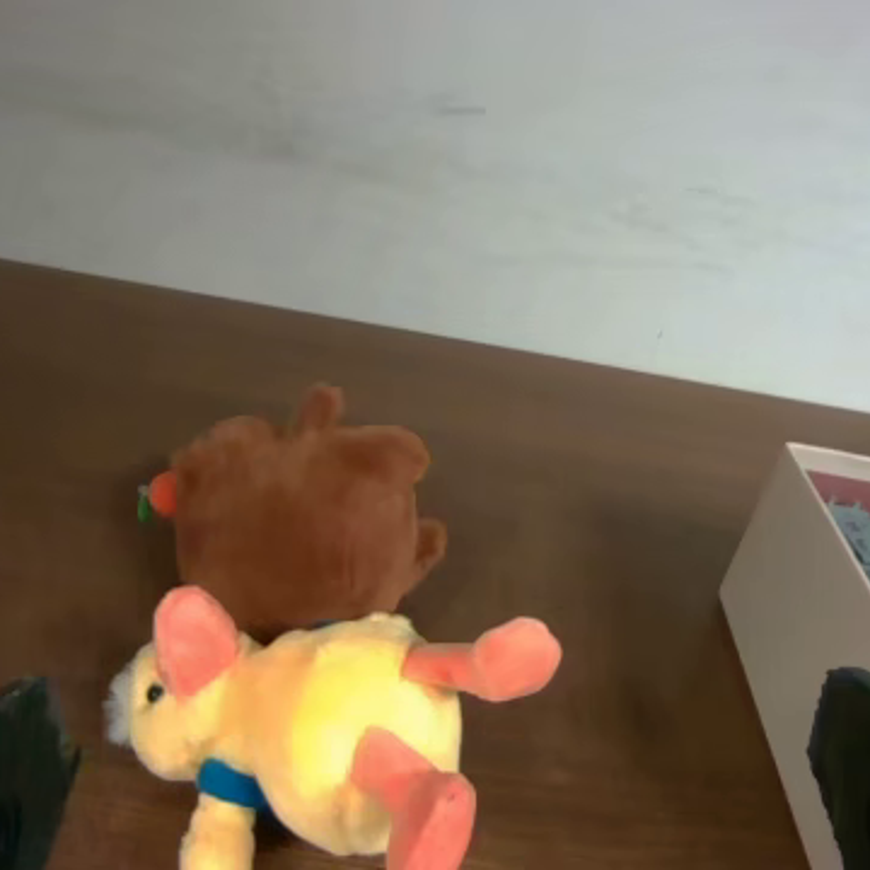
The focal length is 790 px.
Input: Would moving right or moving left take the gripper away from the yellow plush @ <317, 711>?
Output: right
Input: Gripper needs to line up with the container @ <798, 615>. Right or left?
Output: right
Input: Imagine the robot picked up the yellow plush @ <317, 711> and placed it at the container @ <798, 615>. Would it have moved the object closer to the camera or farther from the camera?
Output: farther
